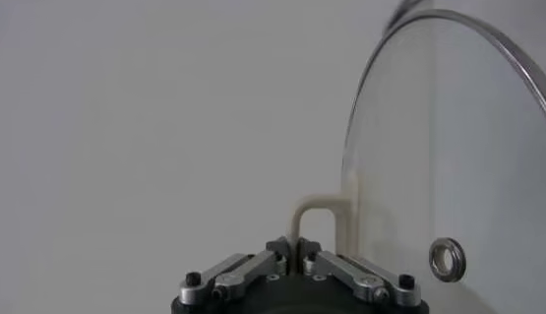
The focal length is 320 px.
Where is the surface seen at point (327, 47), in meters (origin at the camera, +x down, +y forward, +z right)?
(-0.186, 0.559, 0.093)

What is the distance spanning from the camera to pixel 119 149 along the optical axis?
0.606 metres

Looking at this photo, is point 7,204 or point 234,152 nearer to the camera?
point 234,152

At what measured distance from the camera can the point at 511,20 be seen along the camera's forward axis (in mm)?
375

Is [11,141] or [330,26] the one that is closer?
[330,26]

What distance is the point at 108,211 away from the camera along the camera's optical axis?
2.018 feet

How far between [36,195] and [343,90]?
2.027 feet

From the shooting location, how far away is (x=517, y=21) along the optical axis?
0.364 metres

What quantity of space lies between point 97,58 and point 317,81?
0.401m

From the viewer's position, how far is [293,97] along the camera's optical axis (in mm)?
567

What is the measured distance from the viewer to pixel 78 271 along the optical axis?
627 mm

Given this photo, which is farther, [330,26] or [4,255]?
[4,255]

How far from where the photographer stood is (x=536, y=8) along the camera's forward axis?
33.8cm

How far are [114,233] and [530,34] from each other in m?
0.697

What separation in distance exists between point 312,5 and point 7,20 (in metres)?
0.562

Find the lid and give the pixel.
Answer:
(468, 182)

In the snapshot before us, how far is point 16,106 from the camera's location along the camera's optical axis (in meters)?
0.616

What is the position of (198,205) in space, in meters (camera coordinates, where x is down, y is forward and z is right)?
(0.089, 0.594, -0.138)
